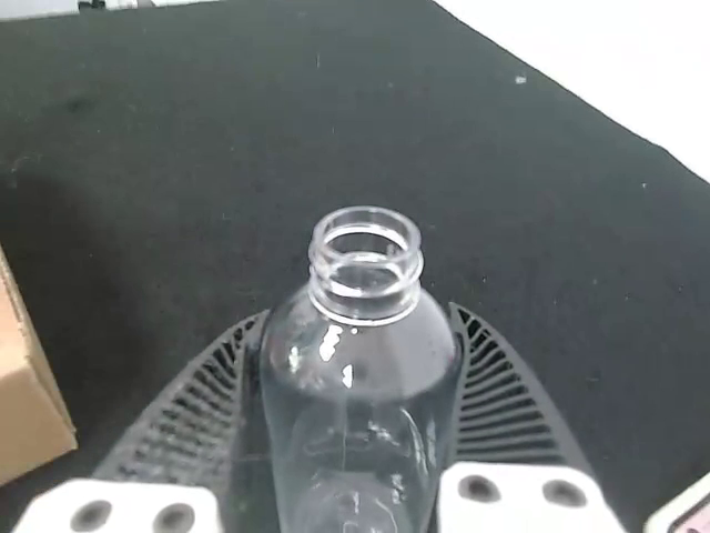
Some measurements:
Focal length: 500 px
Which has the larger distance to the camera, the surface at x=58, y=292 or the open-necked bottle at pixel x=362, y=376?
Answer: surface at x=58, y=292
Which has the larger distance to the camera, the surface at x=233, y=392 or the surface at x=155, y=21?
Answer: surface at x=155, y=21
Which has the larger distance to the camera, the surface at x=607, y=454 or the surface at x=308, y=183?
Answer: surface at x=308, y=183
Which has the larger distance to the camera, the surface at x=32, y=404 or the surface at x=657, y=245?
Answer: surface at x=657, y=245
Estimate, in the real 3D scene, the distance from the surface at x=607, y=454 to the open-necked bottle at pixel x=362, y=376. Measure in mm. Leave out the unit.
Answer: 131
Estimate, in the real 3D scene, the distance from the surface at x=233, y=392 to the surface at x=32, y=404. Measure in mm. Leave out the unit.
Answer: 67
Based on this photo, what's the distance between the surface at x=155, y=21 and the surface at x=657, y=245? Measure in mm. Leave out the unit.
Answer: 340
